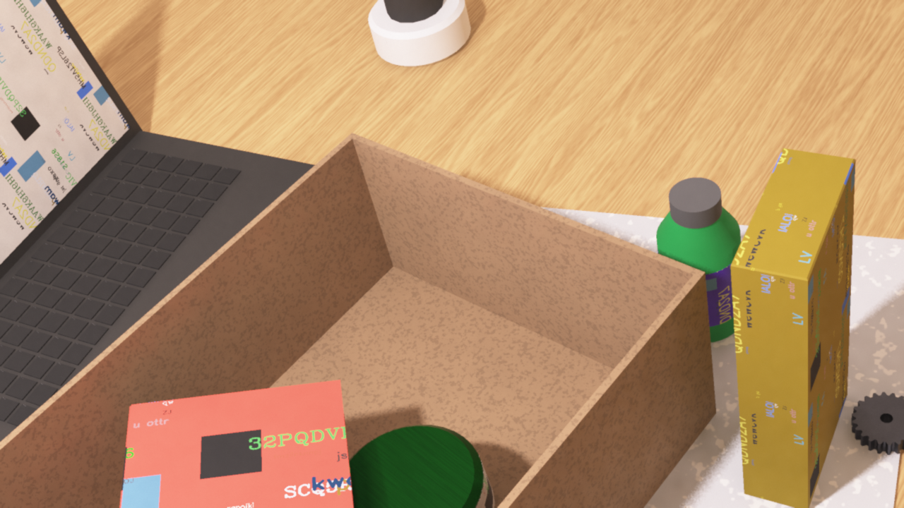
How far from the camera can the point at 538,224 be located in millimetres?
730

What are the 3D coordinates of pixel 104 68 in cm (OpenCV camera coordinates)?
(-31.7, -17.0, 115.5)

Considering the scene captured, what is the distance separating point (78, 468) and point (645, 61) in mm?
539

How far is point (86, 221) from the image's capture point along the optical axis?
0.98 meters

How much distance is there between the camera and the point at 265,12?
116.9cm

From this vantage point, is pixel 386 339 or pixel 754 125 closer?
pixel 386 339

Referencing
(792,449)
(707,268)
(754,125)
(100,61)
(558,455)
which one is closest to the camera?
(558,455)

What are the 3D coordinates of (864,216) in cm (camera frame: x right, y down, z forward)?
(27.4, -2.5, 84.0)

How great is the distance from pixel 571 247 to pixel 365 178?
17.0cm

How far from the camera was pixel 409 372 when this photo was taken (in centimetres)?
81.2

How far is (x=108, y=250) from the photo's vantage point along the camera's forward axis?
3.108ft

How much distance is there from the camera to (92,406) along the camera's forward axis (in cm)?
71.3

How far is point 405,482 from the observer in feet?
2.23

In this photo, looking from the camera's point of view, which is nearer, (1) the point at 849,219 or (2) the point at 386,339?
(1) the point at 849,219

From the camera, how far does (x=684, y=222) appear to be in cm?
73.1

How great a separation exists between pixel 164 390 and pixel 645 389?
288 millimetres

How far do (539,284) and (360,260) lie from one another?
0.14 meters

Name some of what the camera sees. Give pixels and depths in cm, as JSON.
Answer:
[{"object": "laptop", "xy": [96, 207], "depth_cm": 98.8}]
